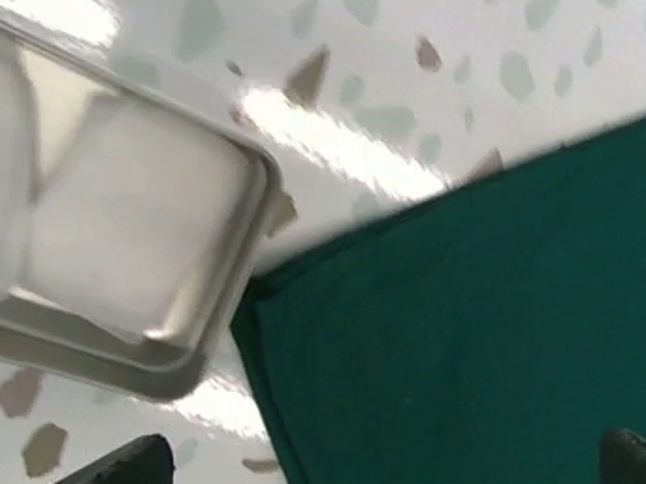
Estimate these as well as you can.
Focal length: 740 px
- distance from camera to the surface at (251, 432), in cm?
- Approx. 27.5 centimetres.
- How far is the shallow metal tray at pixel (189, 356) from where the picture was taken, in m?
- Approx. 0.250 metres.
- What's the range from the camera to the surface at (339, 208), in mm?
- Approx. 268 millimetres.
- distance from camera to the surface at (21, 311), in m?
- Approx. 0.246 metres.
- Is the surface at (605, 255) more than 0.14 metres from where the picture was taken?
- Yes.
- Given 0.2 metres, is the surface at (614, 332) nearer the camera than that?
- No.
